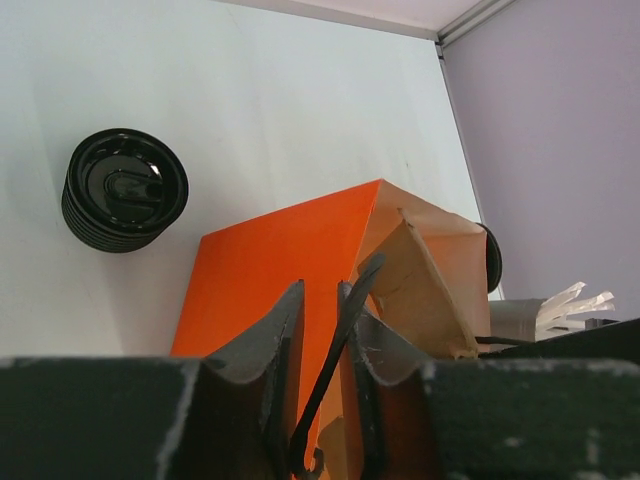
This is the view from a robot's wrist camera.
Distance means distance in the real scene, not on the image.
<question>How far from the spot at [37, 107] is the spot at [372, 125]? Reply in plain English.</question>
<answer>Roughly 43.3 centimeters in a straight line.</answer>
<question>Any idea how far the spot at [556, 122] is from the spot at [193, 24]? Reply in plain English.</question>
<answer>approx 61.2 centimeters</answer>
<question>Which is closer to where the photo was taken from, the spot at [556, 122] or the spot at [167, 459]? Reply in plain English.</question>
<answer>The closer one is the spot at [167, 459].</answer>
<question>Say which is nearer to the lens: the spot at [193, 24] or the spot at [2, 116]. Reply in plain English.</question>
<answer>Closer: the spot at [2, 116]</answer>
